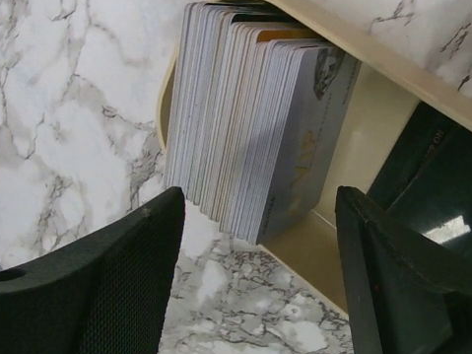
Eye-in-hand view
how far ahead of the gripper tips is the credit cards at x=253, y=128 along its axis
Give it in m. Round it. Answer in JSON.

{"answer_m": 0.03}

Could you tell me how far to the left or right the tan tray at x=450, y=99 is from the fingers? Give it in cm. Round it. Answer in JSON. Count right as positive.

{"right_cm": 7}

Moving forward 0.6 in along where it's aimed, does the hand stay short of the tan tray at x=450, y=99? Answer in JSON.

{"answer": true}

